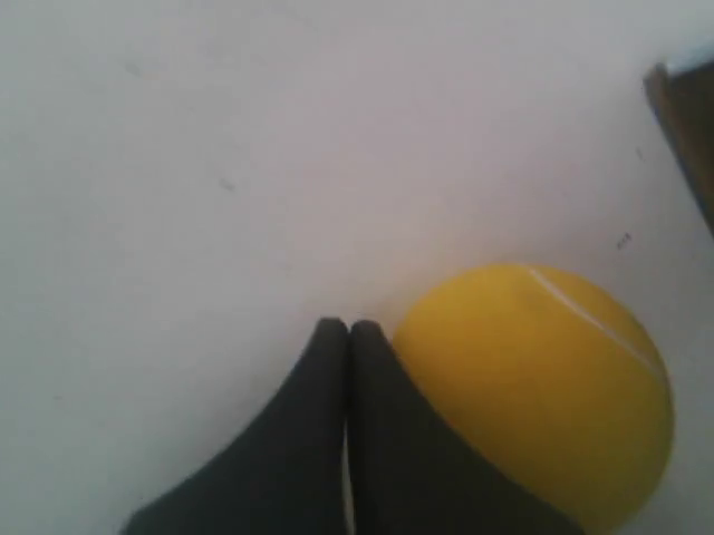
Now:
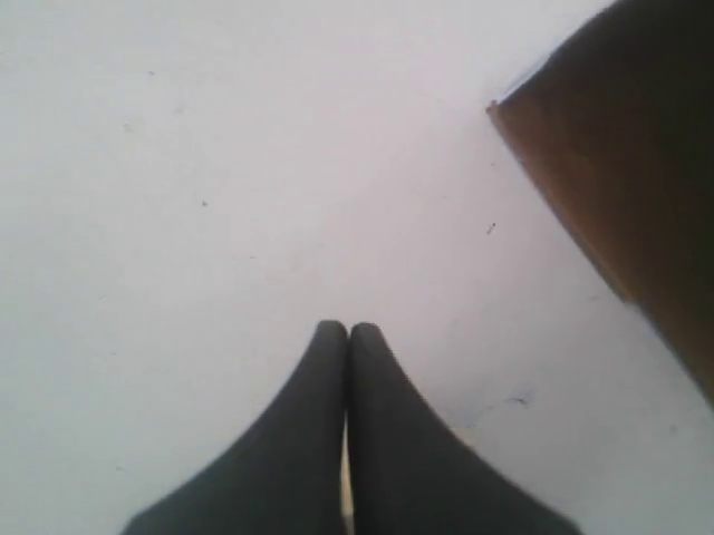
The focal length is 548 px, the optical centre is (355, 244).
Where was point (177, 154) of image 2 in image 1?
[179, 93]
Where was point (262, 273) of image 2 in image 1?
[297, 280]
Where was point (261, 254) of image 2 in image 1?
[297, 252]
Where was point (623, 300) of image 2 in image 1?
out of view
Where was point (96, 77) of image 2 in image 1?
out of view
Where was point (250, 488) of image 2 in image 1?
on the gripper
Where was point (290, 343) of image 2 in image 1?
hidden
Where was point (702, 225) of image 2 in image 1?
out of view
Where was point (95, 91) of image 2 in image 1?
out of view
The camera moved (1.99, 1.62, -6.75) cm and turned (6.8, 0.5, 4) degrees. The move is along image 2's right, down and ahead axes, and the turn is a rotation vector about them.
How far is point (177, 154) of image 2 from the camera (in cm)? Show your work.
Same point in image 1: (179, 93)
Lens distortion: small
Without the rotation = (179, 93) rotated by (-6.8, -0.5, -4) degrees = (170, 173)
Disparity in y = 173 - 154 = 19 px
Pixels from centre = 173 - 244 = -71 px
Depth = (focal length · move down - pixels from centre · move ahead) / disparity = (548 · 1.62 - (-71) · (-6.75)) / 19 = (887.76 - 479.25) / 19 = 408.51 / 19 = 21.5 cm
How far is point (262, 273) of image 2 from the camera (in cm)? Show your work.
Same point in image 1: (297, 280)
Lens distortion: small
Without the rotation = (297, 280) rotated by (-6.8, -0.5, -4) degrees = (296, 350)
Disparity in y = 350 - 273 = 77 px
Pixels from centre = 350 - 244 = 106 px
Depth = (focal length · move down - pixels from centre · move ahead) / disparity = (548 · 1.62 - 106 · (-6.75)) / 77 = (887.76 - (-715.5)) / 77 = 1603.26 / 77 = 20.8 cm
